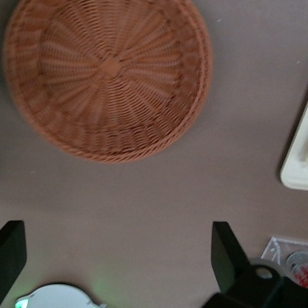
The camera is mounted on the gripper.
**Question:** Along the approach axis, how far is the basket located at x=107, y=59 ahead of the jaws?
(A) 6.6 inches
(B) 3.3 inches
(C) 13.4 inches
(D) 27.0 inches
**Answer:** C

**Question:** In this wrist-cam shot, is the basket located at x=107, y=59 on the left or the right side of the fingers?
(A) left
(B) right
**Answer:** A

